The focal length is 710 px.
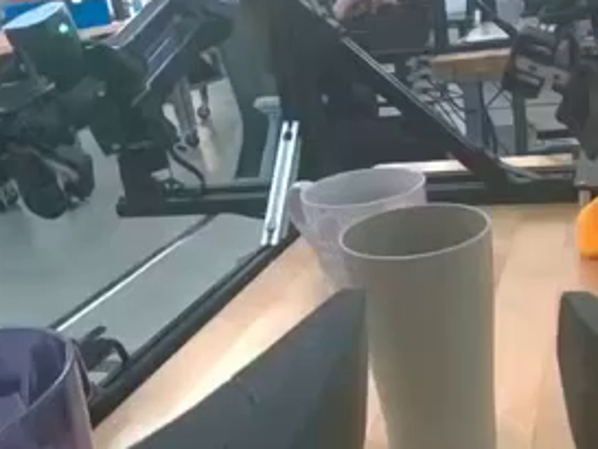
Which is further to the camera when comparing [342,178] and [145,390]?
[342,178]

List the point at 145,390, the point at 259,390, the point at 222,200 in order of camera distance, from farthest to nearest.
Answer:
the point at 222,200
the point at 145,390
the point at 259,390

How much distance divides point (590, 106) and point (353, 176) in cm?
19.3

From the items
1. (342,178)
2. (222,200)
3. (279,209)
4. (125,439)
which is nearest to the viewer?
(125,439)

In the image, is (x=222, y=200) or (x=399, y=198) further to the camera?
(x=222, y=200)

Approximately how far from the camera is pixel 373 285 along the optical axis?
0.33m

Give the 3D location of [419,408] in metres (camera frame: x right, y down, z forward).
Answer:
(0.061, 0.092, 0.353)

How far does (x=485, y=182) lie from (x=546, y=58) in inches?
9.38

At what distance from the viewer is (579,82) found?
0.53 m

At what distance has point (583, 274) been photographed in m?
0.56

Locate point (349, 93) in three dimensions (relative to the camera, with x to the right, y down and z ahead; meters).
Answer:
(0.059, -0.148, 0.804)

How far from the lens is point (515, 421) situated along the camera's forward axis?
400 mm

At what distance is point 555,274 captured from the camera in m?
0.57

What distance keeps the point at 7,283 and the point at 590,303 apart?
3.09 metres

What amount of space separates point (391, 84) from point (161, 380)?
404 mm

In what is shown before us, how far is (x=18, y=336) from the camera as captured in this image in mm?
241

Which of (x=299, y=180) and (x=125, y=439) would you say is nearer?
(x=125, y=439)

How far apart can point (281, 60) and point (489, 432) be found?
0.52m

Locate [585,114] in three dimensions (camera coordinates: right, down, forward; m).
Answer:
(0.224, -0.085, 0.531)

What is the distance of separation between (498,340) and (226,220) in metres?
0.45

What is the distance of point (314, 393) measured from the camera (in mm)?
75

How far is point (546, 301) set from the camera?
53.1 centimetres

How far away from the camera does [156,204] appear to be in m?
0.92
